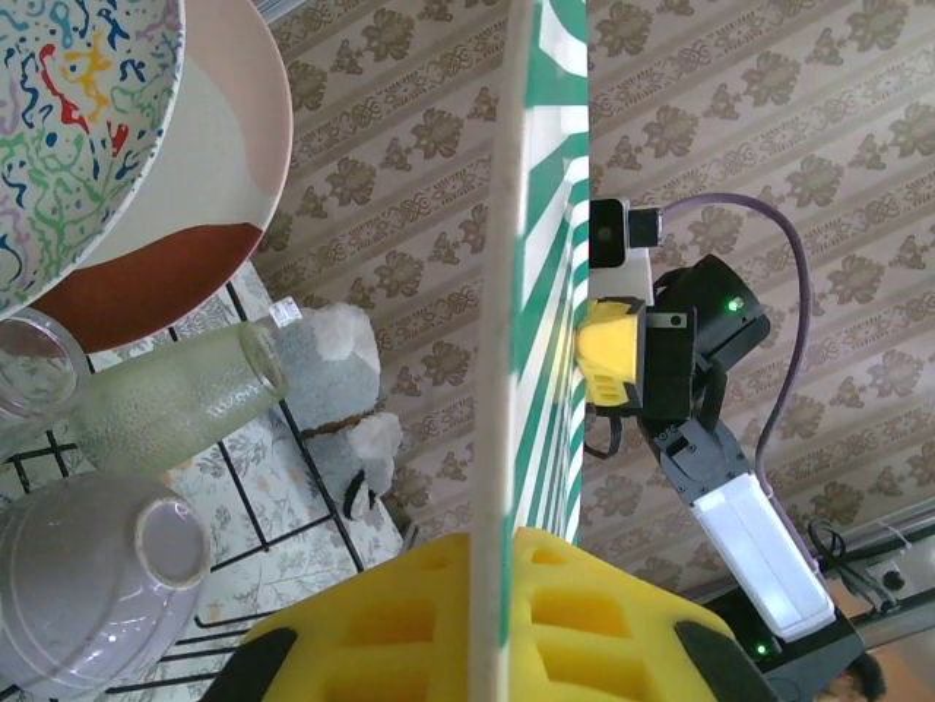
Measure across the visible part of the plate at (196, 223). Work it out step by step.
True span ≈ 19.3 cm
Opposite edges: (111, 346), (268, 31)
Span in pixels = √((268 − 111)² + (346 − 31)²) = 352 px
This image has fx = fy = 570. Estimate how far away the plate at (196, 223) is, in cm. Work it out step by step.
Distance from the camera = focal length × true span / span in pixels = 570 × 19.3 / 352 = 31.3 cm
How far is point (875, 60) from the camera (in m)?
0.703
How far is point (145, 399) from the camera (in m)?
0.345
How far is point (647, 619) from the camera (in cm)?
6.4
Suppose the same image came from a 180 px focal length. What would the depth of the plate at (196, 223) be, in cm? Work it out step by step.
Distance from the camera = focal length × true span / span in pixels = 180 × 19.3 / 352 = 9.9 cm
